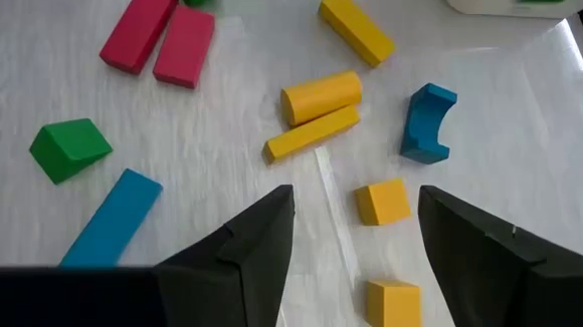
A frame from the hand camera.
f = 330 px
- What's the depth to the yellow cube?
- approx. 24.1 centimeters
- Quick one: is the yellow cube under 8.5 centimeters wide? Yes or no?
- yes
